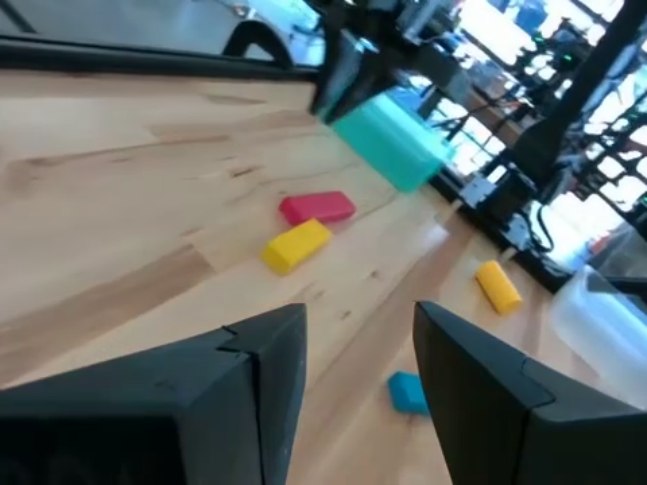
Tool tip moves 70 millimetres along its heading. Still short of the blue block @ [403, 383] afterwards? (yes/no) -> Yes.
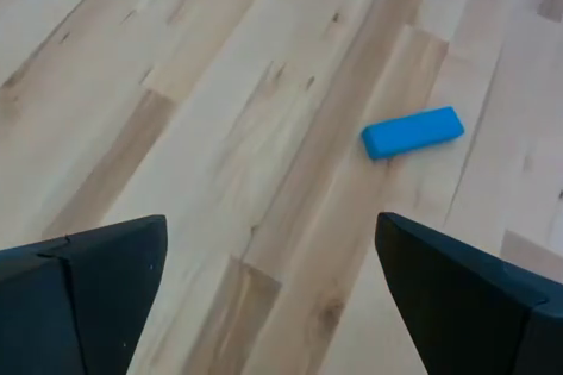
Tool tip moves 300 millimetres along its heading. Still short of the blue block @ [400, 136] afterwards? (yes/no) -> No.
